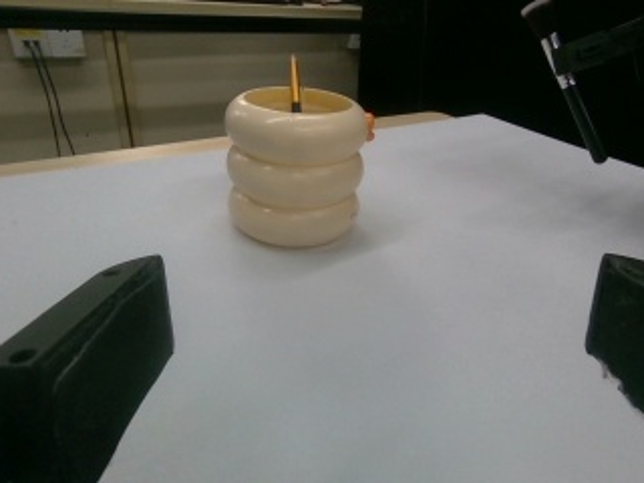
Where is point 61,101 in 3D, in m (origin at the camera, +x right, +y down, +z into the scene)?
(-0.769, -0.414, 1.305)

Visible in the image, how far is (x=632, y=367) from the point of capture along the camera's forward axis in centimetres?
7.7

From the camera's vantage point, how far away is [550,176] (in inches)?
19.51

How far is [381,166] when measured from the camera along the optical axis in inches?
19.08

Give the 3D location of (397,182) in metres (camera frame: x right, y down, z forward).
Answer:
(0.078, -0.061, 0.447)

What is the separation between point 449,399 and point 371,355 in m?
0.05

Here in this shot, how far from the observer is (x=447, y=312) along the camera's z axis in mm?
274

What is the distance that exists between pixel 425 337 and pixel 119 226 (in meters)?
0.24

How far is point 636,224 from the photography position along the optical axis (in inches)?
15.81

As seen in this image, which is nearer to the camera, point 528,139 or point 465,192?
point 465,192

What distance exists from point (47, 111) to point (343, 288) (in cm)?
135.8

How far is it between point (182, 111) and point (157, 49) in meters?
0.22

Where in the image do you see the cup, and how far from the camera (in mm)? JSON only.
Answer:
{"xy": [296, 168], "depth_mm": 291}

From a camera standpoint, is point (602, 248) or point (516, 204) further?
point (516, 204)

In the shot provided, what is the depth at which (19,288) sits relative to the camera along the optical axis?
26.6 centimetres

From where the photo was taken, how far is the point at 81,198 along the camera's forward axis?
37.0 cm

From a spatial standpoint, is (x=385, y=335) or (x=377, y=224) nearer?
(x=385, y=335)

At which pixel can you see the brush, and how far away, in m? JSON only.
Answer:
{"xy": [572, 85], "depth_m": 0.360}

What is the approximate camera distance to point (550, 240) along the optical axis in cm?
36.4
